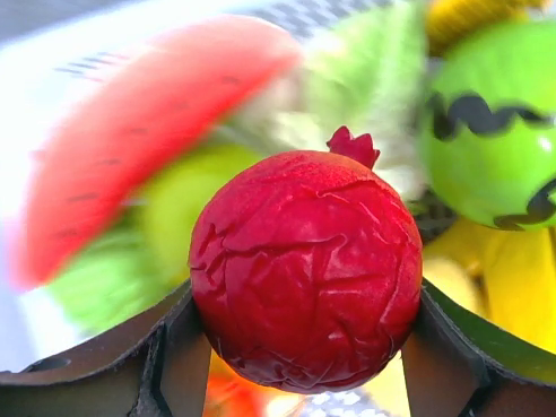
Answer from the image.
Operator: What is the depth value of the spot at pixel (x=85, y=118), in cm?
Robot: ~20.9 centimeters.
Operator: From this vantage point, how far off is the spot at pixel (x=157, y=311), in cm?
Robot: ~10.7 centimeters.
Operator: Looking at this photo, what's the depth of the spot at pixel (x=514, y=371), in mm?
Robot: ~64 millimeters.
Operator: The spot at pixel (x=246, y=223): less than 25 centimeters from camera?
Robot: Yes.
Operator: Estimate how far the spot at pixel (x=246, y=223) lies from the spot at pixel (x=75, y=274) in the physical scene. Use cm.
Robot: ~15.7 centimeters.
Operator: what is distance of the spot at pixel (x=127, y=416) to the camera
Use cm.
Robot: ~7.7 centimeters.
